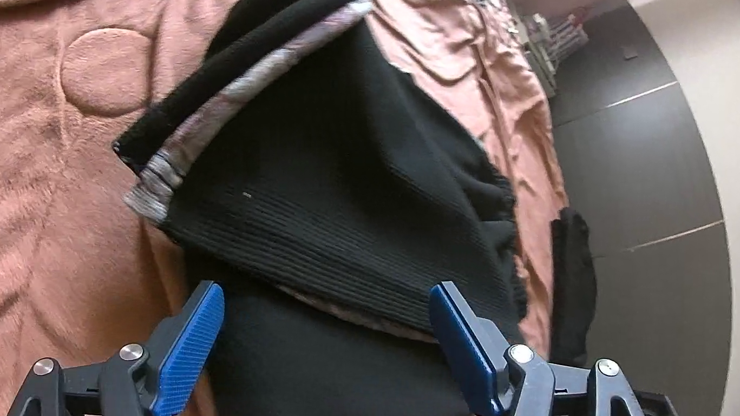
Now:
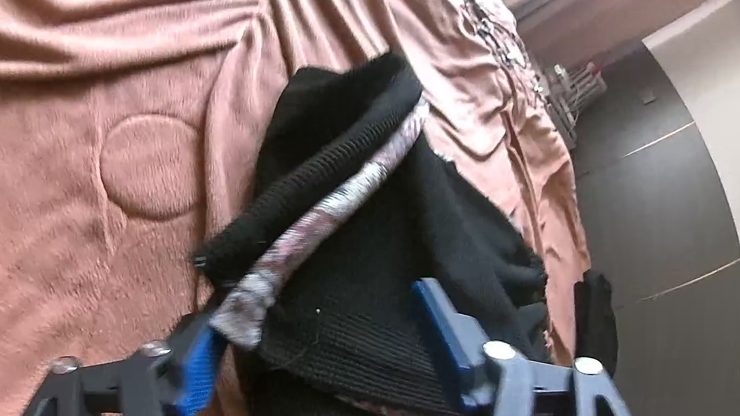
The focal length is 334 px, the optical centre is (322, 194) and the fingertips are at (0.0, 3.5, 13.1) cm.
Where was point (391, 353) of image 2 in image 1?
[330, 244]
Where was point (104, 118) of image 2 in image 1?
[66, 33]
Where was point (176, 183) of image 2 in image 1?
[128, 83]
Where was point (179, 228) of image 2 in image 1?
[130, 121]
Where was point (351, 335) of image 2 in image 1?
[287, 222]
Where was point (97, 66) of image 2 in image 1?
out of view
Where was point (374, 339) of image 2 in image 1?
[313, 229]
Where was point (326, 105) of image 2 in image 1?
[262, 7]
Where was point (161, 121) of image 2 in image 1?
[118, 33]
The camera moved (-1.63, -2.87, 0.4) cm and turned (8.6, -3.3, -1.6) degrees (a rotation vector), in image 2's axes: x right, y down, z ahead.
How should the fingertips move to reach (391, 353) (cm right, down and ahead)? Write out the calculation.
In image 1: (330, 244)
Lens distortion: too large to triangulate
Depth ≈ 11.2 cm
Right of the camera ≈ 2.6 cm
Down from the camera ≈ 5.9 cm
Offset = (right, down, depth) − fingertips = (2.6, 5.9, 11.2) − (0.0, 3.5, 13.1) = (2.6, 2.4, -1.9) cm
Would closing now pinch that exact spot? no
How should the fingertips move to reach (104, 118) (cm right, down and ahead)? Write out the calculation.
In image 1: (66, 33)
Lens distortion: too large to triangulate
Depth ≈ 12.4 cm
Right of the camera ≈ -9.8 cm
Down from the camera ≈ -3.5 cm
Offset = (right, down, depth) − fingertips = (-9.8, -3.5, 12.4) − (0.0, 3.5, 13.1) = (-9.8, -7.0, -0.7) cm
Would closing now pinch that exact spot? no
